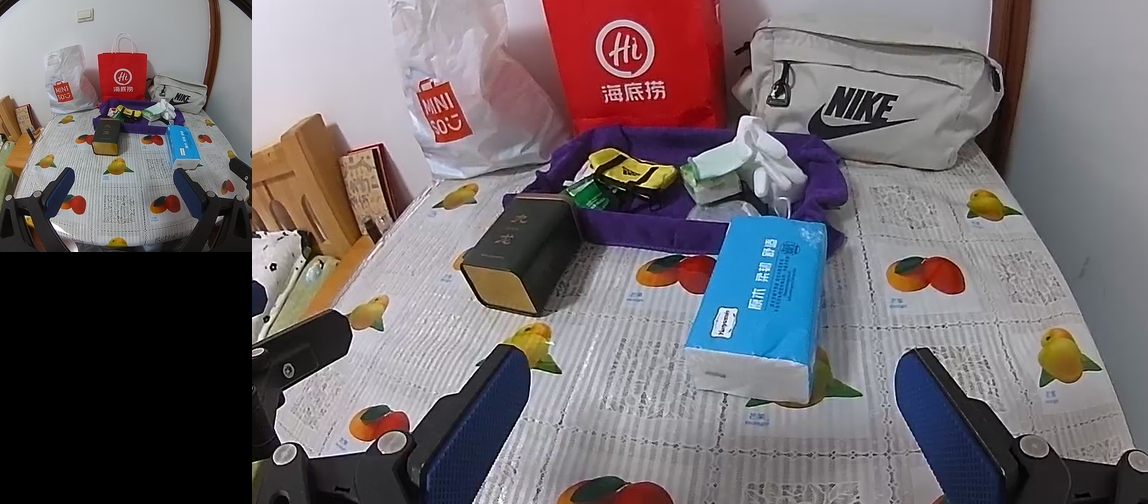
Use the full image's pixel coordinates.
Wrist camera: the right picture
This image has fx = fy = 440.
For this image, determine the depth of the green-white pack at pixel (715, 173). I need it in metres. 0.477 m.
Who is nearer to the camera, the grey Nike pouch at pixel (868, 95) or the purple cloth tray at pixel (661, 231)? The purple cloth tray.
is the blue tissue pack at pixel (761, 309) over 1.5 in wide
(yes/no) Yes.
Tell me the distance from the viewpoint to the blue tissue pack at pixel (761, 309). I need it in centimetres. 31.1 cm.
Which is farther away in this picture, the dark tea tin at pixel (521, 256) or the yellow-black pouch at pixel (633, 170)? The yellow-black pouch.
